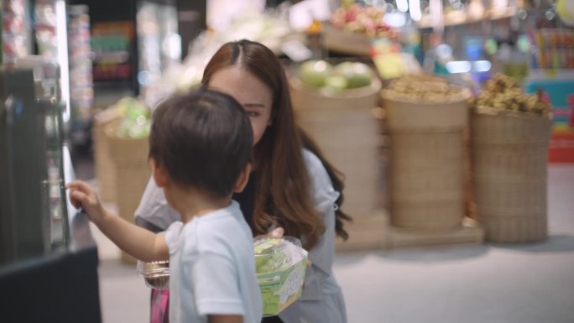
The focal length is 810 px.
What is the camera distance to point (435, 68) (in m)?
9.41

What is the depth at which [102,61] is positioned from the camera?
1184 cm

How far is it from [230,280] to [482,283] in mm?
3530

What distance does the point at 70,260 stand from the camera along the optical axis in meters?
1.13

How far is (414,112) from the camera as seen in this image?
5.18 meters

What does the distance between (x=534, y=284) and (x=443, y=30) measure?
415 inches

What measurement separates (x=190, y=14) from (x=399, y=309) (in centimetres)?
1009

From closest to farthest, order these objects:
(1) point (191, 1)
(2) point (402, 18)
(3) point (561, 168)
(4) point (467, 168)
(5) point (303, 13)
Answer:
1. (4) point (467, 168)
2. (5) point (303, 13)
3. (3) point (561, 168)
4. (1) point (191, 1)
5. (2) point (402, 18)

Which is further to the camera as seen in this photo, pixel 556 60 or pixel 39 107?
pixel 556 60

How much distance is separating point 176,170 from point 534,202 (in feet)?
14.4

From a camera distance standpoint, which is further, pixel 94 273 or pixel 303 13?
pixel 303 13

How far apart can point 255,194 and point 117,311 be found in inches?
91.8

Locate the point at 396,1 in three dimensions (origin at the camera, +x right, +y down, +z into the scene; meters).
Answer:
(2.57, -3.76, 19.02)

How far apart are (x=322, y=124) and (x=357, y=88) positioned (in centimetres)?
42

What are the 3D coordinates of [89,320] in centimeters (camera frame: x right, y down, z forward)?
(-29, 23, 119)

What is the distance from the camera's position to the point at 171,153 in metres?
1.37

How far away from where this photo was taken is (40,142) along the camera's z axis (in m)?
1.14

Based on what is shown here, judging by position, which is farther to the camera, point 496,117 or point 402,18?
point 402,18

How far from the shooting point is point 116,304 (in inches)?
174

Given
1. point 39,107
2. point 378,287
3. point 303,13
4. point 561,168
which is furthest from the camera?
point 561,168

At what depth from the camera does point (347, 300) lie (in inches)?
171

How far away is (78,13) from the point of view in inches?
448

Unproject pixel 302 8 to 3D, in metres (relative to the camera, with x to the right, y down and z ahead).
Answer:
(0.14, -1.40, 7.41)
